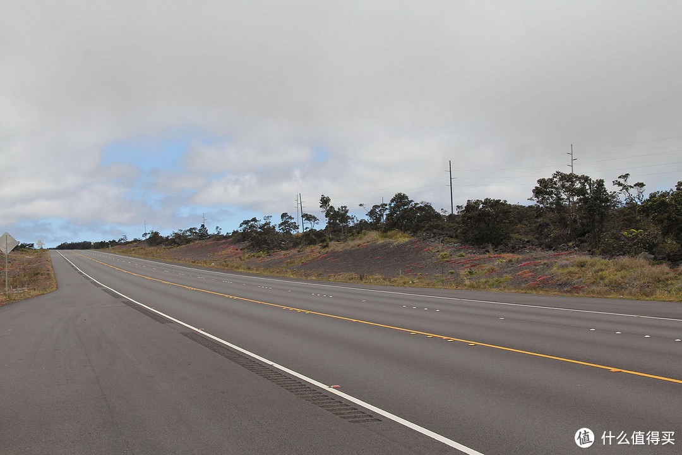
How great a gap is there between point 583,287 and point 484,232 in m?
19.6

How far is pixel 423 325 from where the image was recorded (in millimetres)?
11844

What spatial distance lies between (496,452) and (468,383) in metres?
2.20

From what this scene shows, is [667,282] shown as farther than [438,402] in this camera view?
Yes

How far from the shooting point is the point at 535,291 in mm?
22234

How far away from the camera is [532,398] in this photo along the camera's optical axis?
5.66 metres

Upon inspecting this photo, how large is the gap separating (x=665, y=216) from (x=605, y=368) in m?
22.2

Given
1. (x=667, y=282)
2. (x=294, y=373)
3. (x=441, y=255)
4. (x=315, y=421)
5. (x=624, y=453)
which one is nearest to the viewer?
(x=624, y=453)

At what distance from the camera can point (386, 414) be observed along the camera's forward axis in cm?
522

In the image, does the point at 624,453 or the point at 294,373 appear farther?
the point at 294,373

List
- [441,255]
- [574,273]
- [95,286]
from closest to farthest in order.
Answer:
[574,273], [95,286], [441,255]

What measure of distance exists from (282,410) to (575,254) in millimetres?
28855

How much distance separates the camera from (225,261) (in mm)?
65750

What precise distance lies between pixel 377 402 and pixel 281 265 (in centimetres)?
4888

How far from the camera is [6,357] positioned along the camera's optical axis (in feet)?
28.6

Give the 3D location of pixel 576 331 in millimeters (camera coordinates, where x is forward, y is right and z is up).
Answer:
(10367, 5610, -2471)

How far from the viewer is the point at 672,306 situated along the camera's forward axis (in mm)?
14977

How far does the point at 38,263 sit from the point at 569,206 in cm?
7277

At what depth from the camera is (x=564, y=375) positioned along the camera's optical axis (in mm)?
6680

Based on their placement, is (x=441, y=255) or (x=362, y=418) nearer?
(x=362, y=418)

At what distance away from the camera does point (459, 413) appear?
5.20 meters

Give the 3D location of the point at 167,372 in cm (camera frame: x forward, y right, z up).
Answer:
(741, -296, -247)

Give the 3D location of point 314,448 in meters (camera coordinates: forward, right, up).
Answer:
(4.36, -0.27, -2.21)
